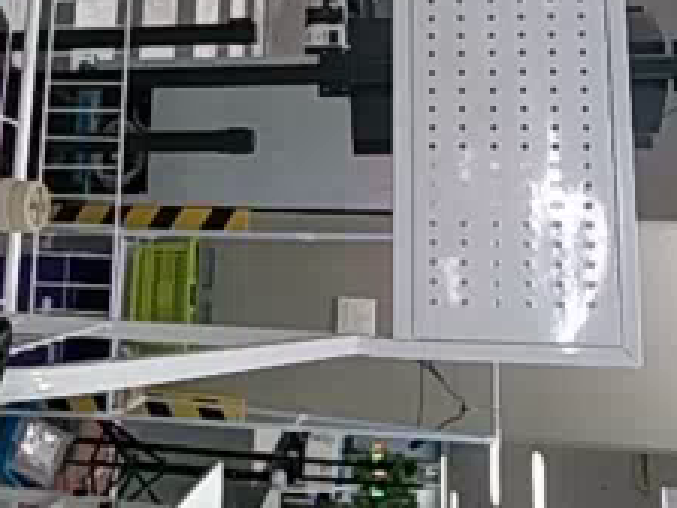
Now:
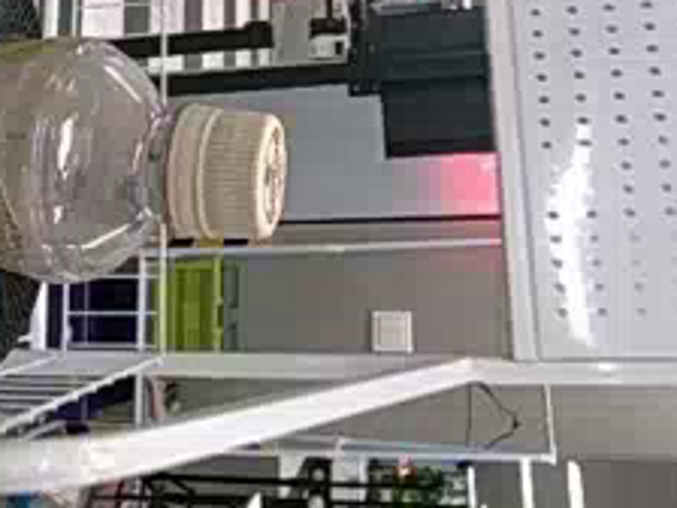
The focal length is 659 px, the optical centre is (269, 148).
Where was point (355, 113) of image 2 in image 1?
[326, 111]
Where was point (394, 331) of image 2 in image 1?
[363, 318]
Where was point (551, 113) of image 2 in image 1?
[438, 138]
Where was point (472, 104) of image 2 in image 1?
hidden
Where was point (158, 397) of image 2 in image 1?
hidden
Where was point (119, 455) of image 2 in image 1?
[54, 382]
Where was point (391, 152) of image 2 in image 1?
[357, 150]
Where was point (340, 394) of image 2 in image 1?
[234, 353]
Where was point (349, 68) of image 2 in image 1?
[319, 69]
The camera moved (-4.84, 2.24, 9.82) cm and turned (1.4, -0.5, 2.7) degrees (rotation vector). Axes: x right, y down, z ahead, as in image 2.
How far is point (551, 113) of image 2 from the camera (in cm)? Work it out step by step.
Match in image 1: (438, 138)
Lens distortion: small
Without the rotation = (438, 138) rotated by (-1.4, 0.5, -2.7) degrees = (444, 146)
Parallax in x = 444 - 551 = -107 px
Pixels from centre = 444 - 269 = 175 px
Depth = (focal length * move right - pixels from centre * move ahead) / parallax = (659 * (-4.84) - 175 * 9.82) / (-107) = (-3189.56 - 1718.5) / (-107) = -4908.06 / (-107) = 45.9 cm
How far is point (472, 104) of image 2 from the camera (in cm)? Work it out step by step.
Match in image 1: hidden, so can't triangulate
Depth by eye: about 143.7 cm
